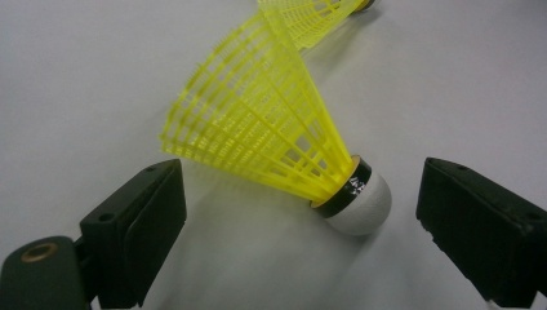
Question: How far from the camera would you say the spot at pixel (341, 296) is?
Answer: 4.1 inches

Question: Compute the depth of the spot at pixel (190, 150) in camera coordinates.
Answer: 3.4 inches

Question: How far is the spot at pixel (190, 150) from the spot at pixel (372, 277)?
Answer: 3.3 inches

